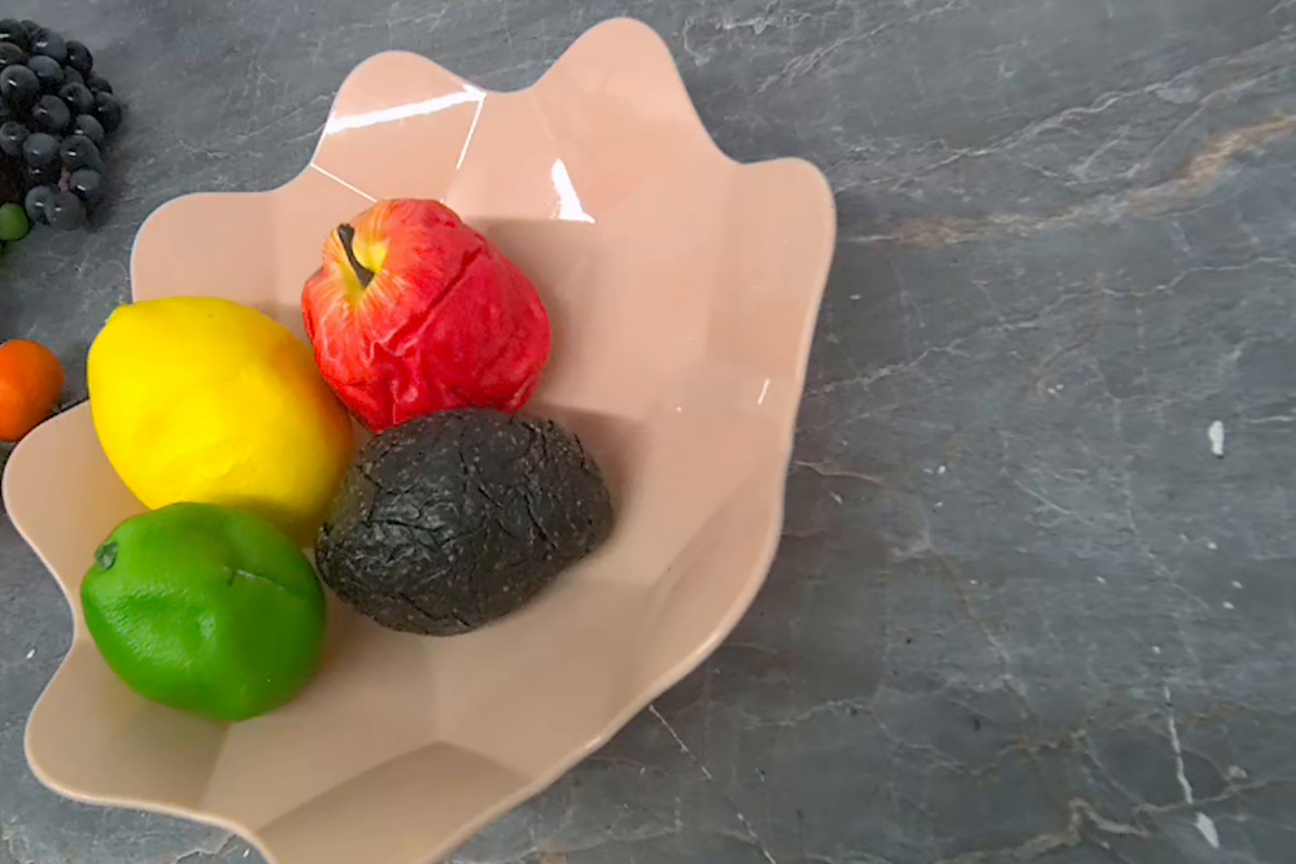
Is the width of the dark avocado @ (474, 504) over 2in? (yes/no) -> yes
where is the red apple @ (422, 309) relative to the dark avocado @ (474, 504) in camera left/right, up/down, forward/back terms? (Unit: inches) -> left 0.6in, up 1.9in, forward 0.9in
